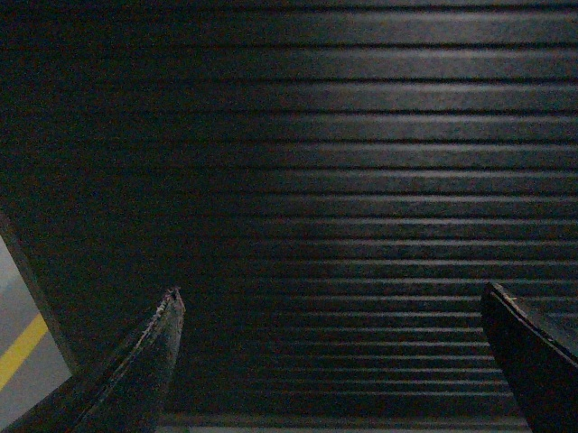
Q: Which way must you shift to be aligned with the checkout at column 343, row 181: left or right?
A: right
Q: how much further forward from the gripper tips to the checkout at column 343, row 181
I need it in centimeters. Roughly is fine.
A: roughly 20 centimeters
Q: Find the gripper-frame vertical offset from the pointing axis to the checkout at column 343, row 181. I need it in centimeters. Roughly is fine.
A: down by 5 centimeters
